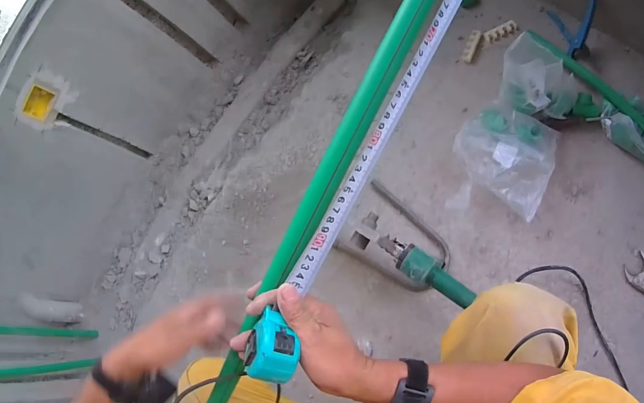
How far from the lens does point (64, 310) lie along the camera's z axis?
0.987 m

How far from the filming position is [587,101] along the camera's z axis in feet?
1.968

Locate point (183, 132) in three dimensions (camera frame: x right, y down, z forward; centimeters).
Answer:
(-44.8, -22.3, 110.1)

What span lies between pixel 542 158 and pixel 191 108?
0.991m

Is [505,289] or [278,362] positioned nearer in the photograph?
[278,362]

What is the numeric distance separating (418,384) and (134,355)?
28.7 centimetres

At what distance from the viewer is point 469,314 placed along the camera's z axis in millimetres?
398

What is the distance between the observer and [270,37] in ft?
3.580

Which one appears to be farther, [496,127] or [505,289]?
[496,127]

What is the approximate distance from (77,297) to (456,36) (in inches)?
58.14

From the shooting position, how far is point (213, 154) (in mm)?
1056

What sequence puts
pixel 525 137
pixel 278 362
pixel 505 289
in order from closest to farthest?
pixel 278 362, pixel 505 289, pixel 525 137

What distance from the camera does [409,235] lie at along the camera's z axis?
0.734 m

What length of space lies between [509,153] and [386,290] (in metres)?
0.373

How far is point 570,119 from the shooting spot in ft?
2.037

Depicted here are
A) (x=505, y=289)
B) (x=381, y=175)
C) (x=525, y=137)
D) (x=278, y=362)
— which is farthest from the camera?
(x=381, y=175)

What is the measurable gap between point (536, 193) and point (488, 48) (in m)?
0.378

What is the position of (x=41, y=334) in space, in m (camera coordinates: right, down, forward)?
(-1.017, 0.478, 0.963)

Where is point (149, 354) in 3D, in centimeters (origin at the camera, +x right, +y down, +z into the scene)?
(-18.2, 16.2, 32.9)

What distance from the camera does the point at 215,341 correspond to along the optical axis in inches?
16.63

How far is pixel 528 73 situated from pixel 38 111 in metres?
1.116

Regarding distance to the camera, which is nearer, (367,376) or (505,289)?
(367,376)

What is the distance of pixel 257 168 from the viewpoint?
3.041 feet
